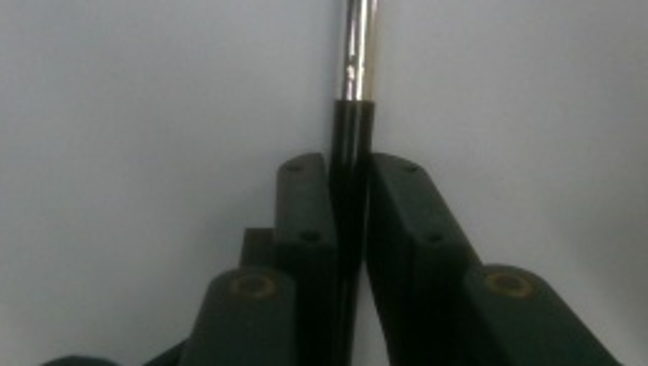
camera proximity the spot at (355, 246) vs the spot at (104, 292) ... the spot at (355, 246)
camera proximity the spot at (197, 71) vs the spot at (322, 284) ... the spot at (322, 284)
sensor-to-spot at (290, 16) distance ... 4.2 in
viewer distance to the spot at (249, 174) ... 4.4 in
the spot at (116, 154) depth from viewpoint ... 4.3 in
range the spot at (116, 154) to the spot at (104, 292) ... 1.2 in
